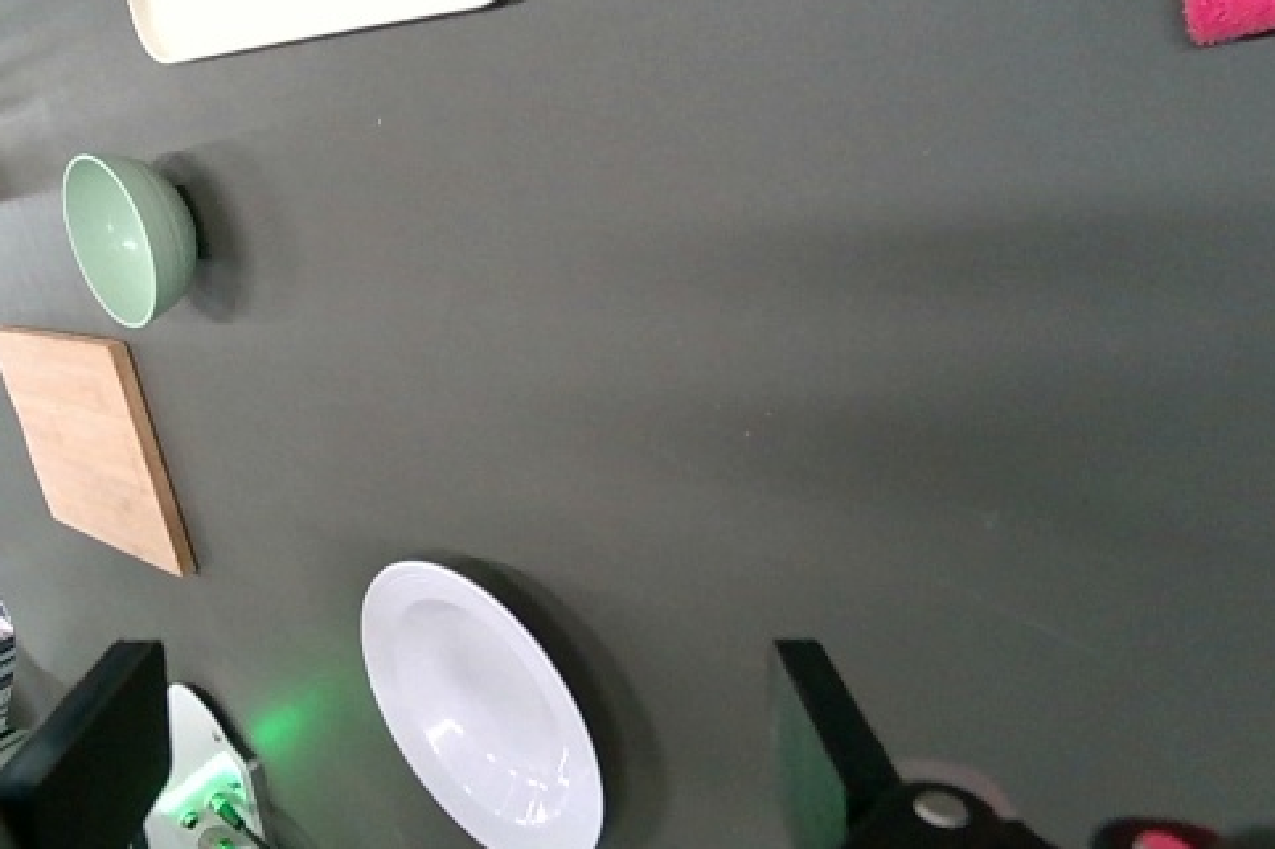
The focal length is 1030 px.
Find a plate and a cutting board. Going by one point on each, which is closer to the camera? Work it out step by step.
Plate: pixel (474, 704), depth ≈ 70.2 cm
Cutting board: pixel (75, 390), depth ≈ 103.7 cm
Compare the depths: 70.2 < 103.7
Answer: plate
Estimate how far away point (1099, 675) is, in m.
0.399
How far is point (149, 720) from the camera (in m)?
0.144
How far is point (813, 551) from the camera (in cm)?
47.6
